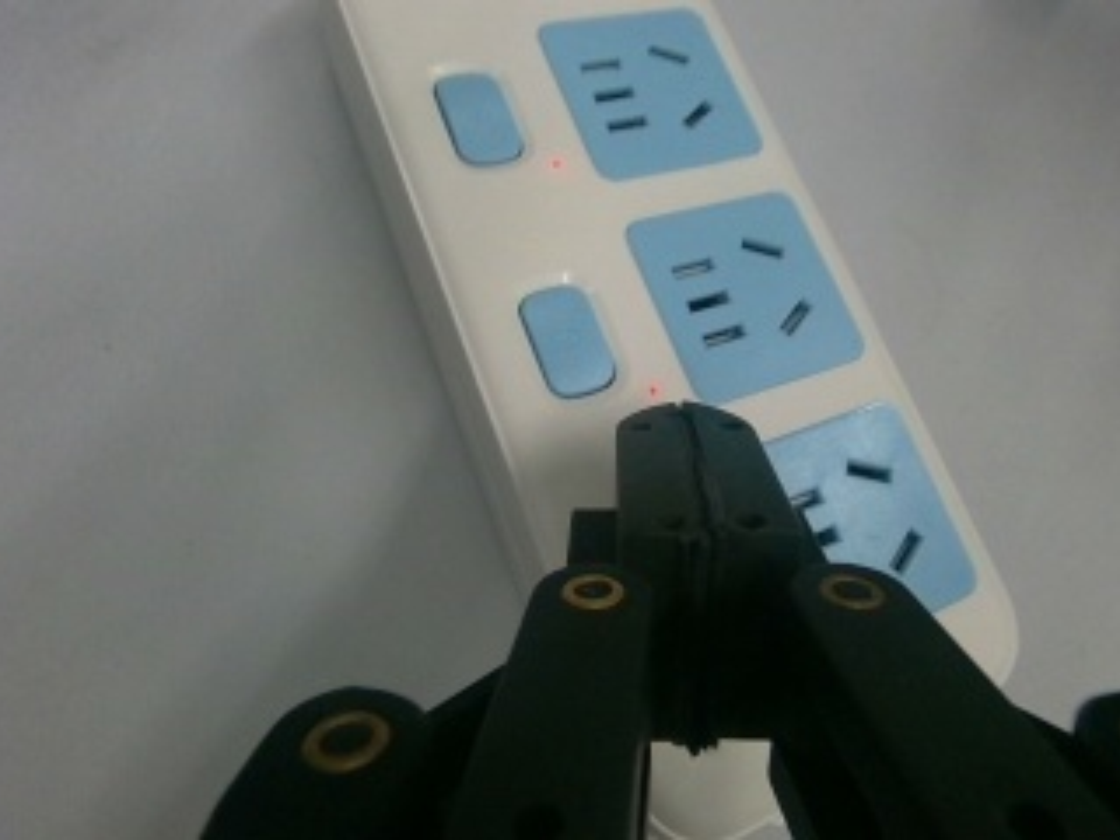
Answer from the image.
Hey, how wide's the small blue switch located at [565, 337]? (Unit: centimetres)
1.1 cm
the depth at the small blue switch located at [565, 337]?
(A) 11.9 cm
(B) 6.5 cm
(A) 11.9 cm
